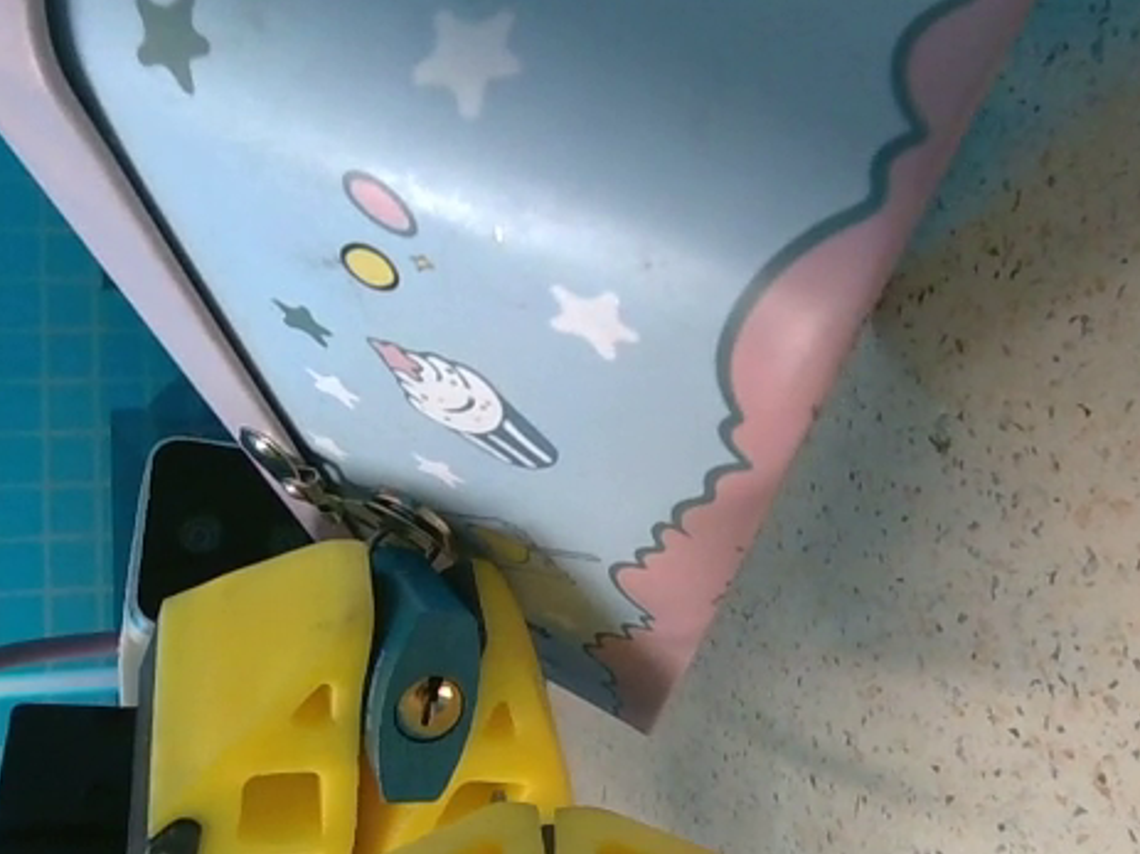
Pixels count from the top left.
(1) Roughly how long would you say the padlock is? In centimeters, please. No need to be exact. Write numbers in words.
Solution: three centimetres
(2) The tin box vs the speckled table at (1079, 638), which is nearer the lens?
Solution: the tin box
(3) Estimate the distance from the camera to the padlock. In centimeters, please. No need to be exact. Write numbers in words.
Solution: eleven centimetres
